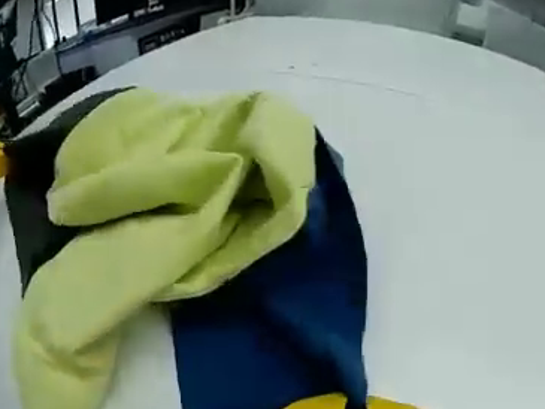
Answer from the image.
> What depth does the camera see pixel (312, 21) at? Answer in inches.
32.9 in.
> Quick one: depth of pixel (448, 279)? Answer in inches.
6.0 in.
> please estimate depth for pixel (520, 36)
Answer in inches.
43.7 in.
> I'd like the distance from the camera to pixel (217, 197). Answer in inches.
6.3 in.
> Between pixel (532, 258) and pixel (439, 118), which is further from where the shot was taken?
Pixel (439, 118).
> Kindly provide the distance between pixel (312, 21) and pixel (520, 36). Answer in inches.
48.1 in.
